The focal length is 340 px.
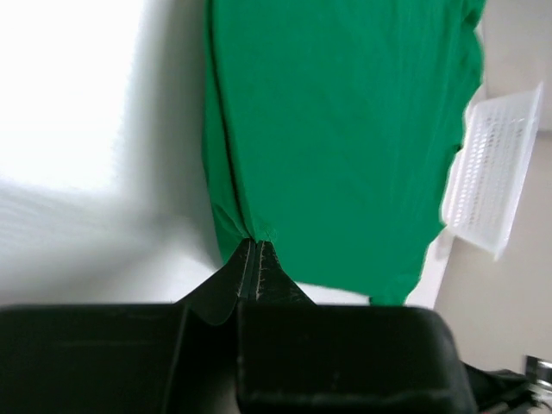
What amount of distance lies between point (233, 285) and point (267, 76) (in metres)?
0.153

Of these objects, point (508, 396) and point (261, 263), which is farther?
point (508, 396)

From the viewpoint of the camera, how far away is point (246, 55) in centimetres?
19.0

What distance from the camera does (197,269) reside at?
200 mm

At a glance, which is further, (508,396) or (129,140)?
(508,396)

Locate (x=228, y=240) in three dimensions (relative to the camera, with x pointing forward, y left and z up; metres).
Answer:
(0.209, 0.028, -0.020)

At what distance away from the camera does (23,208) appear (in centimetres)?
12.5

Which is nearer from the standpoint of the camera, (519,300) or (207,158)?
(207,158)

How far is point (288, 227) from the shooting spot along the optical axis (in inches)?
10.40

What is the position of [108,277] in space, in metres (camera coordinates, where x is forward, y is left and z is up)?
(0.156, 0.078, -0.033)

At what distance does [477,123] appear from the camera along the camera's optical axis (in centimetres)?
68.4

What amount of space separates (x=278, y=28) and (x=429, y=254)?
0.597m

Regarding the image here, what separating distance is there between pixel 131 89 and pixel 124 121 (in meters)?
0.014

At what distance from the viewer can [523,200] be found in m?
0.837

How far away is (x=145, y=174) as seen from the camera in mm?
161

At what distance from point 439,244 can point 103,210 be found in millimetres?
727

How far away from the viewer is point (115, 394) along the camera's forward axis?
0.028m

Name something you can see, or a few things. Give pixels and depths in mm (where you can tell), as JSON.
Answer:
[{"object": "green t-shirt", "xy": [345, 129]}, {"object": "basket", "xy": [492, 172], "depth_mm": 663}]
